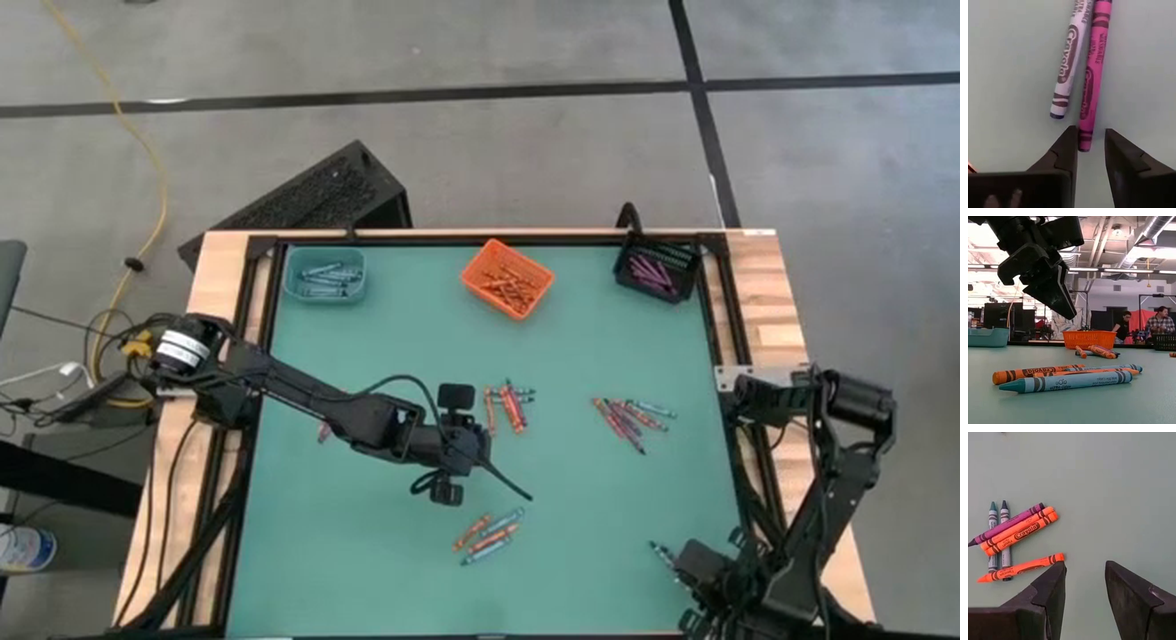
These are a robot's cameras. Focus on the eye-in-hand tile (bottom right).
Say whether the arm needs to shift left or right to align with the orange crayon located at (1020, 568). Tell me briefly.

Going by the photo, left.

